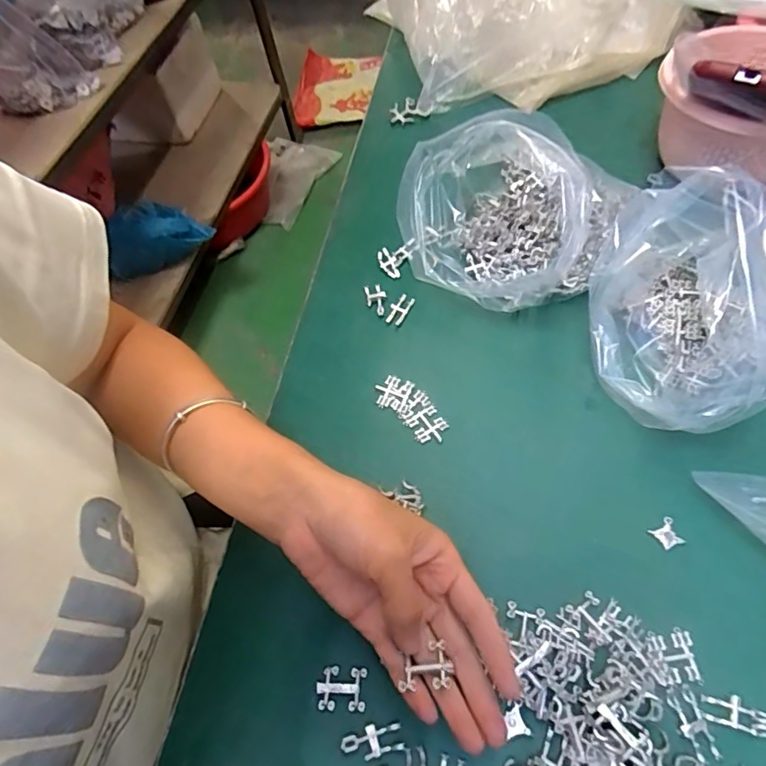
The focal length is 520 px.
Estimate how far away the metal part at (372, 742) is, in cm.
28.5
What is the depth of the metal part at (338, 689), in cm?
29.9
